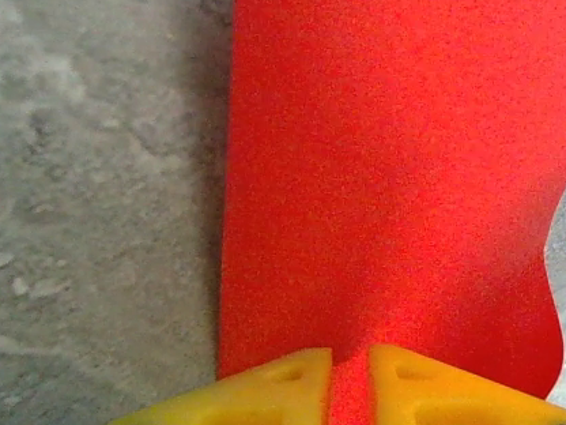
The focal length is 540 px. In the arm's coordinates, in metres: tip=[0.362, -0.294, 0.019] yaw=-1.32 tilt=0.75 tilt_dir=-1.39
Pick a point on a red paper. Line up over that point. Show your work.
Red paper: pixel (419, 94)
Where the gripper would land: (337, 368)
Error right in the image: about 0.012 m
Error up in the image: about 0.048 m
Image right, in the arm's axes = (cos(yaw), sin(yaw)) = (cos(-1.32), sin(-1.32)) = (0.248, -0.969)
Image up, in the arm's axes = (-sin(yaw), cos(yaw)) = (0.969, 0.248)
Move = error right * image right + error up * image up = 0.012 * (0.248, -0.969) + 0.048 * (0.969, 0.248) = (0.049, 0.000) m
Goal = tip + move = (0.362, -0.294) + (0.049, 0.000) = (0.411, -0.294) m
Length of the move = sqrt(0.049^2 + 0.000^2) = 0.049 m
Lined up before moving (within 0.02 m)? 0.049 >= 0.02, so no
